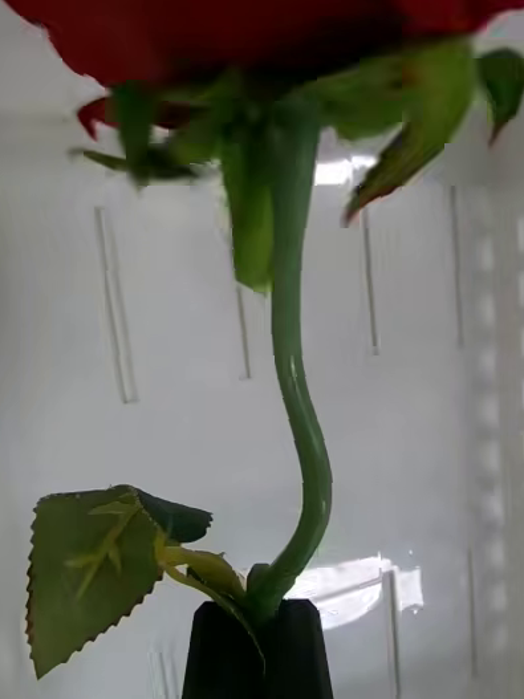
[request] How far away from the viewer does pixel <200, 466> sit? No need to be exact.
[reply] It's 22 cm away.
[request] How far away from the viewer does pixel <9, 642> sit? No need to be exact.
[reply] It's 20 cm away.
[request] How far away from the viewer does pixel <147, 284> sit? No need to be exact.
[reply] It's 20 cm away.
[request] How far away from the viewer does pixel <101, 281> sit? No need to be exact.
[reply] It's 20 cm away.
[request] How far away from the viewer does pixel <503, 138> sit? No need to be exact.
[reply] It's 24 cm away.
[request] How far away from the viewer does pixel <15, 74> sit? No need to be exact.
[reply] It's 18 cm away.
